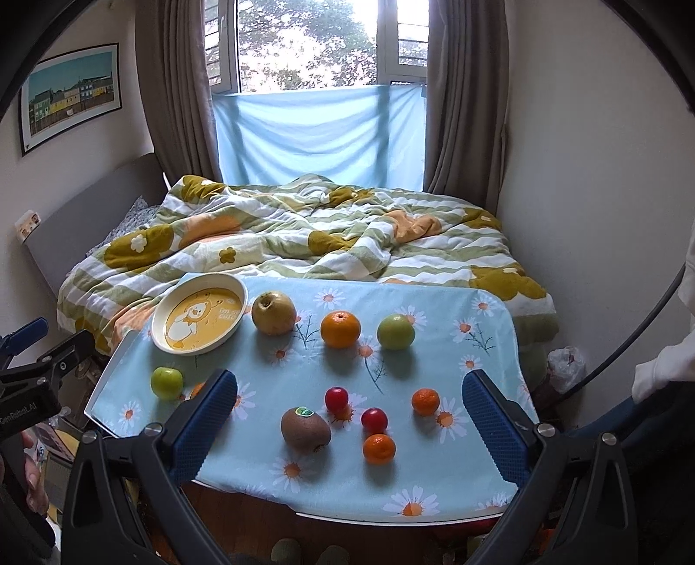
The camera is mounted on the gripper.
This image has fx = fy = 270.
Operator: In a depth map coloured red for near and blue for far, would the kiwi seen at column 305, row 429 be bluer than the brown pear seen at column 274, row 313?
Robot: No.
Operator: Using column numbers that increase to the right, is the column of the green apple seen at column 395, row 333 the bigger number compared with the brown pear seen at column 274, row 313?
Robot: Yes.
